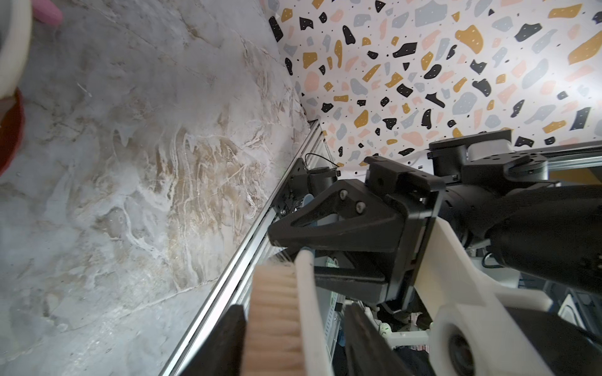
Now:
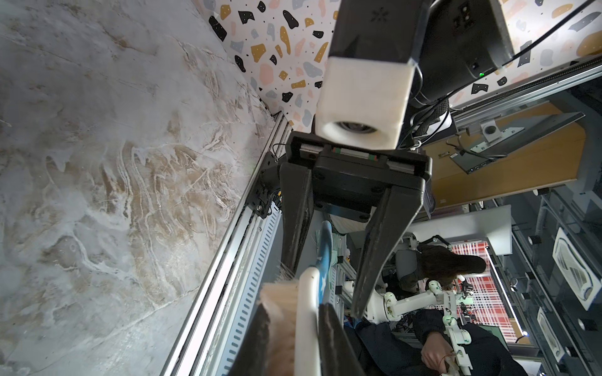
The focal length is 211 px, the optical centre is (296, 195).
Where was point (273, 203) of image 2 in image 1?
[295, 209]
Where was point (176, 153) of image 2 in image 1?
[220, 145]
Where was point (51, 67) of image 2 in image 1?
[133, 46]
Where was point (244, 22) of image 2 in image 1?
[302, 28]
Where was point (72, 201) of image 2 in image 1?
[127, 175]
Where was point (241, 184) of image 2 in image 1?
[271, 185]
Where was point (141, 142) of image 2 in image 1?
[194, 129]
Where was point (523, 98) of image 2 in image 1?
[569, 162]
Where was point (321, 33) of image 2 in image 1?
[375, 54]
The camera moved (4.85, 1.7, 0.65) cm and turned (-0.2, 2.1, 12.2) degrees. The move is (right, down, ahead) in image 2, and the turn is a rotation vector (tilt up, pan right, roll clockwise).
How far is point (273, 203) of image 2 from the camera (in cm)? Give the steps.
In image 1: (295, 209)
Lens distortion: small
Corrected for the turn = (295, 209) rotated by (0.2, -2.1, -12.2) degrees = (290, 209)
Parallax in x = 290 − 273 = 17 px
Pixels from centre = 290 − 296 = -6 px
Depth = (focal length × move right − pixels from centre × move ahead) ÷ parallax = (211 × 4.85 − (-6) × 0.65) ÷ 17 = (1023.35 − (-3.9)) ÷ 17 = 1027.25 ÷ 17 = 60.4 cm
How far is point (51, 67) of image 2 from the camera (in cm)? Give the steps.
In image 1: (133, 46)
Lens distortion: small, but non-square pixels can throw off triangulation
Depth ≈ 28.1 cm
